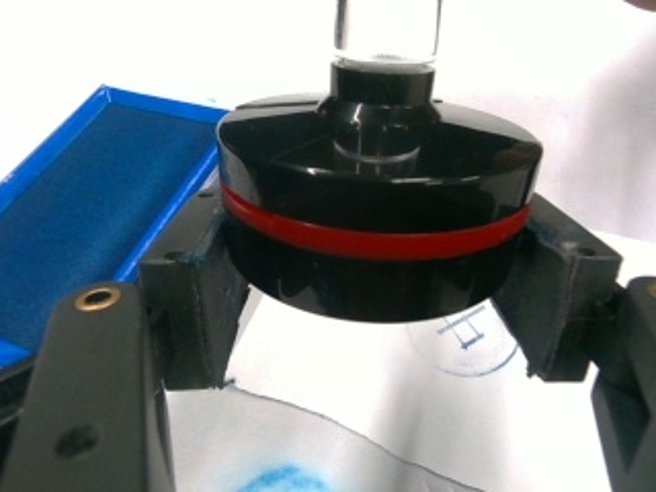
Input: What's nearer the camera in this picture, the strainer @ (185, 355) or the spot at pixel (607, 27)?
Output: Not in view
Input: How far away from the viewer does the stamp @ (376, 214) sit? A rough figure will do.
Output: 7 centimeters
